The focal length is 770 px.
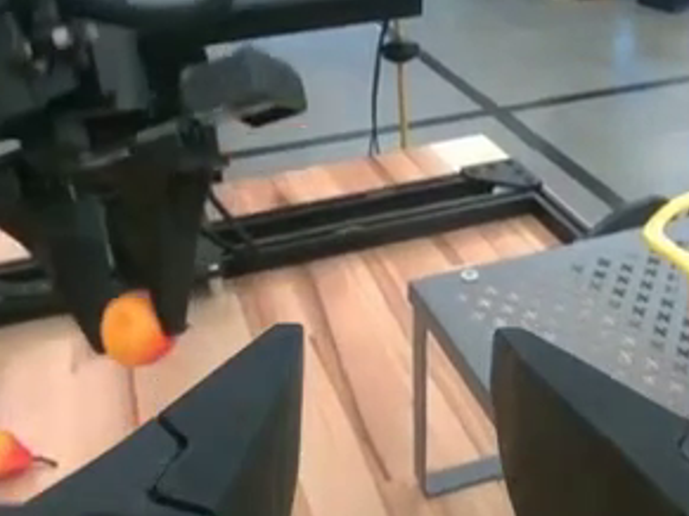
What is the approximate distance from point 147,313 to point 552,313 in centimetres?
18.7

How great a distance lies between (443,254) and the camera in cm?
69.5

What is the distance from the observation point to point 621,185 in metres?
2.574

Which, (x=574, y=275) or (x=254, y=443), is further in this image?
(x=574, y=275)

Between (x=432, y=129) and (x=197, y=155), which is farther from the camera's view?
(x=432, y=129)

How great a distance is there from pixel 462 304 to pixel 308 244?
1.086ft

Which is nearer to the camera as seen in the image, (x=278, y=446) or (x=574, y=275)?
(x=278, y=446)

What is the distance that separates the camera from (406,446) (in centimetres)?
50.8

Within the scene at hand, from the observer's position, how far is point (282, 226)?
0.726 metres

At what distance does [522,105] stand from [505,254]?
2.636 metres

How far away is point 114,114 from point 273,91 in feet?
0.223

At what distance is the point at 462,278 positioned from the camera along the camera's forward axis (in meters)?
0.393

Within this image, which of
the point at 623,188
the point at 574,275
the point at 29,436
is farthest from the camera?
the point at 623,188

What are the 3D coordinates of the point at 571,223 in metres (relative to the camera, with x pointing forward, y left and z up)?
(0.702, -0.207, 0.032)

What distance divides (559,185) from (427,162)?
6.097ft

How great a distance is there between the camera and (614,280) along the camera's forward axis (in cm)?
38.7

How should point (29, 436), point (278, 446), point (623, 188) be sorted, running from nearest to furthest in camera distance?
point (278, 446) < point (29, 436) < point (623, 188)

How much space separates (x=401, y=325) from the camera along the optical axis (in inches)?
24.14

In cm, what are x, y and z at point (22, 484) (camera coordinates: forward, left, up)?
(49.8, 20.7, -14.5)

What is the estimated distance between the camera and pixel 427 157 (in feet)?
2.806

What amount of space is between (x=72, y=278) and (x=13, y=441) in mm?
230

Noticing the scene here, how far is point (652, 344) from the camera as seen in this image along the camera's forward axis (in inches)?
13.74

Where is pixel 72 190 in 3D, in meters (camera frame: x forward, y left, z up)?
(0.320, 0.114, 0.028)
